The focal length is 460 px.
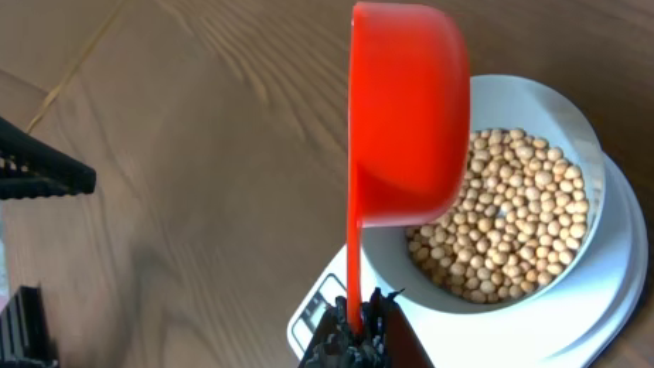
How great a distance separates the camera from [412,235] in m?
0.254

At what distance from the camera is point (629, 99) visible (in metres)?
0.259

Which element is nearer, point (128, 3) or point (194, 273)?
point (194, 273)

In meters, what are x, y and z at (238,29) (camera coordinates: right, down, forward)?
(-0.105, -0.185, 0.549)

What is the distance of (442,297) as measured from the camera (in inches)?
8.95

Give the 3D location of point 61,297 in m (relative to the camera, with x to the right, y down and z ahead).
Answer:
(-0.322, 0.139, 0.573)

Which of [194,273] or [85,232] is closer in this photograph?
[194,273]

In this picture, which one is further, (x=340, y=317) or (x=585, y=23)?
(x=585, y=23)

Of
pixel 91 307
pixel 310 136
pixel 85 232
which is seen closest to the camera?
pixel 310 136

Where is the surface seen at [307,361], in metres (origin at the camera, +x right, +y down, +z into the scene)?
(-0.003, 0.029, 0.076)

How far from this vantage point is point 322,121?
408mm

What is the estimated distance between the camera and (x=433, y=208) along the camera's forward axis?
0.373 feet

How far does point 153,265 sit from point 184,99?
20.4 cm

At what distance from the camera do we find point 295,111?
0.435 metres

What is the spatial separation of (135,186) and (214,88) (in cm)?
15.3

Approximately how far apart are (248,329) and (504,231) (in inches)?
9.11

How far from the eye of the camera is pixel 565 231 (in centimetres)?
21.3

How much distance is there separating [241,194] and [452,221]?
0.246 meters

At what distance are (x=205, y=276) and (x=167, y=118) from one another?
0.235 metres

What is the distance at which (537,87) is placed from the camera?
20.7 centimetres

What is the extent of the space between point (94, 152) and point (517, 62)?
58.3cm

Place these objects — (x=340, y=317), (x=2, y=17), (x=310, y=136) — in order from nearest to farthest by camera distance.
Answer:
(x=340, y=317)
(x=310, y=136)
(x=2, y=17)

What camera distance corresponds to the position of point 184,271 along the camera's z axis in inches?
17.67
